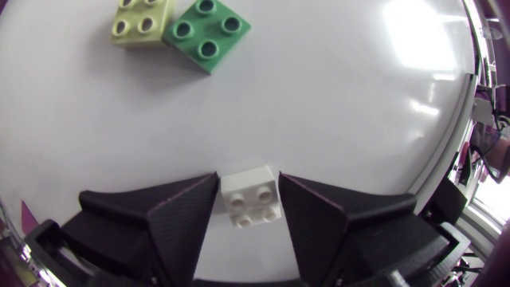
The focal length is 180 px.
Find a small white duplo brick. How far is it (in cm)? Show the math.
Location: (250, 198)
Edges: (224, 205), (277, 191)
Size in the image = √((277 − 224)² + (205 − 191)²) = 55 px
Real size ≈ 3.2 cm
Depth = focal length × real size / size in the image = 180 × 3.2 / 55 = 10.5 cm
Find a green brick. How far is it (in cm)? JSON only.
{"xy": [206, 32], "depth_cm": 7.5}
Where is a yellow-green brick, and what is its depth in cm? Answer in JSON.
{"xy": [143, 18], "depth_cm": 6.6}
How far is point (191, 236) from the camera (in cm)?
7.2
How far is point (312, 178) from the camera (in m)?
0.127
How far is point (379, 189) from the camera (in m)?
0.147
